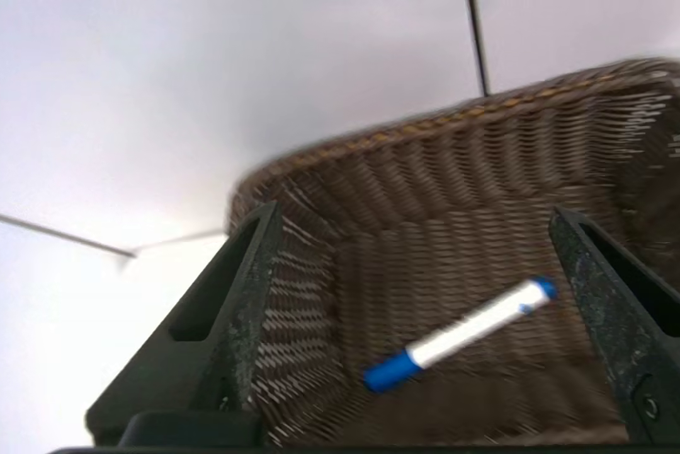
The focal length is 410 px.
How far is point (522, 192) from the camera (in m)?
0.322
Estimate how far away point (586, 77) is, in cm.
23.7
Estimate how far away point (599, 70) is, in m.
0.238
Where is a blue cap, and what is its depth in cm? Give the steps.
Position in the image: (393, 372)
Edges: (366, 385), (412, 361)
Size in pixels = √((412 - 366)² + (385 - 361)²) = 52 px
Actual size ≈ 4.0 cm
Distance from the camera = focal length × actual size / size in pixels = 410 × 4.0 / 52 = 31.5 cm
